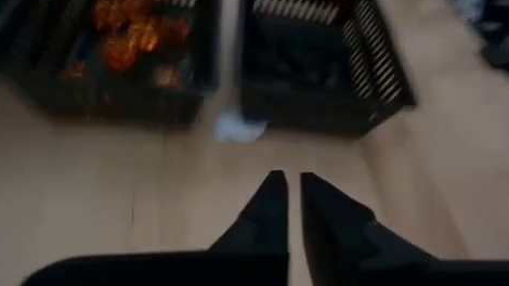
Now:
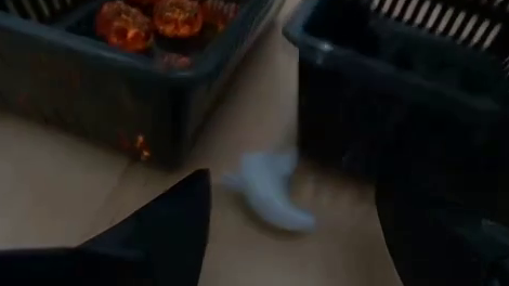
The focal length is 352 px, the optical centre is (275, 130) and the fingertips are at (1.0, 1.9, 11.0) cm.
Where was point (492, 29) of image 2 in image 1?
[331, 10]
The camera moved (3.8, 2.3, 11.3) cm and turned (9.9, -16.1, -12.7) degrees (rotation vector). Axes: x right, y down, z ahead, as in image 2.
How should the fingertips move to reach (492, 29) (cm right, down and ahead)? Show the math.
Match in image 1: (331, 10)
Lens distortion: small
Corrected for the turn = (331, 10) rotated by (-9.9, 16.1, 12.7) degrees = (456, 94)
Parallax in y = 94 − 29 = 65 px
Pixels from centre = 94 − 130 = -36 px
Depth = (focal length × move down − pixels from centre × move ahead) / parallax = (352 × 2.3 − (-36) × 11.3) / 65 = (809.6 − (-406.8)) / 65 = 1216.4 / 65 = 18.7 cm
Right of the camera = (x − centre x) × depth / focal length = (492 − 275) × 18.7 / 352 = 11.5 cm
Down from the camera = (y − centre y) × depth / focal length = (29 − 130) × 18.7 / 352 = -5.4 cm
Offset = (right, down, depth) − fingertips = (11.5, -5.4, 18.7) − (1.0, 1.9, 11.0) = (10.5, -7.3, 7.7) cm
Between the fingers? no
